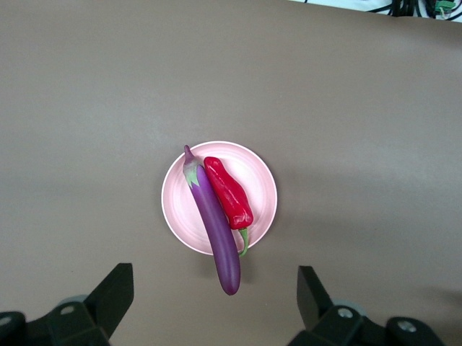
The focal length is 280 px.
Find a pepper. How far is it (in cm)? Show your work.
Pixel: (232, 194)
Edge pixels: (215, 157), (248, 237)
Apparent size = √((248 - 215)² + (237 - 157)²) = 87 px
True size ≈ 14.7 cm
Distance from the camera = focal length × true size / apparent size = 280 × 14.7 / 87 = 47.3 cm
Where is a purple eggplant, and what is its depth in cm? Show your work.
Pixel: (220, 237)
Edge pixels: (203, 222), (225, 214)
Apparent size = √((225 - 203)² + (222 - 214)²) = 23 px
True size ≈ 3.6 cm
Distance from the camera = focal length × true size / apparent size = 280 × 3.6 / 23 = 43.8 cm
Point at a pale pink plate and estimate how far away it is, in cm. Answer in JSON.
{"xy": [242, 163], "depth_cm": 48.9}
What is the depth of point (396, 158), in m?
0.494
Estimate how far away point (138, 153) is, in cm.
50.4
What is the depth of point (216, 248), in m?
0.449
